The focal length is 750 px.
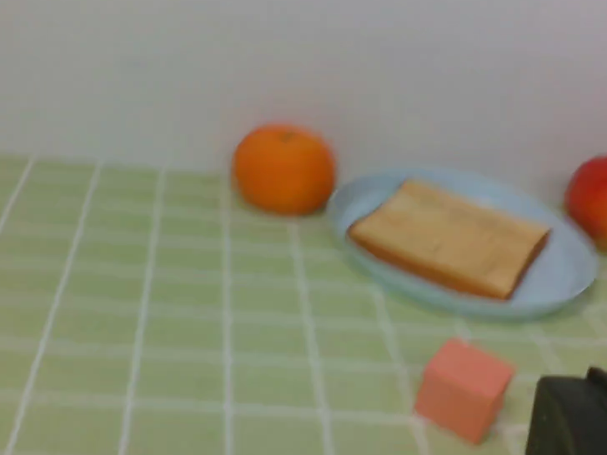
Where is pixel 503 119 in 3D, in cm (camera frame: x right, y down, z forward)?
(15.8, -8.5, 60.2)

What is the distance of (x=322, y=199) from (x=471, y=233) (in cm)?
10.7

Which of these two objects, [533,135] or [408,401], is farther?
[533,135]

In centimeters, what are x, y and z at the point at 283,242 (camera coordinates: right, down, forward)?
(-1.4, 1.0, 49.9)

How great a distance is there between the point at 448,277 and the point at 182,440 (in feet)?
0.690

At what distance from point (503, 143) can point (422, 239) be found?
0.532 ft

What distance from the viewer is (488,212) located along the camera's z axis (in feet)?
1.784

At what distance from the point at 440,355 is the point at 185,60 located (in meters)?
0.301

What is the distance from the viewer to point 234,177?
56.4 centimetres

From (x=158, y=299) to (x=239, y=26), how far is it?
222 mm

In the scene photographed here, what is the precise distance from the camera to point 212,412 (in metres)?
0.357

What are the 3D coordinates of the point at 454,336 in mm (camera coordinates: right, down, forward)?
(88, 64, 439)

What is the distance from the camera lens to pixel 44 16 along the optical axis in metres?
0.524

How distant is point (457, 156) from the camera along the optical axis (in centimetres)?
61.5

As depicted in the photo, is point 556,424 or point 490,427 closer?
point 556,424

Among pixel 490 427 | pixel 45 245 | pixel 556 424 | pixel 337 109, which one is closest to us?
pixel 556 424

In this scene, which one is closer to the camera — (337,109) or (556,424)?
(556,424)

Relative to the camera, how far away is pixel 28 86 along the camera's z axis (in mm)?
549

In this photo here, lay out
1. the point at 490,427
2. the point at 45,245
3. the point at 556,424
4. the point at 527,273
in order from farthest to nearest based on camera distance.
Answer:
the point at 527,273
the point at 45,245
the point at 490,427
the point at 556,424

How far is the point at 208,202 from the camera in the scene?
20.83 inches

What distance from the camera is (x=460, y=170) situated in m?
0.620

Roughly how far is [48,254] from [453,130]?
1.071ft

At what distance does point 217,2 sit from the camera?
20.93 inches
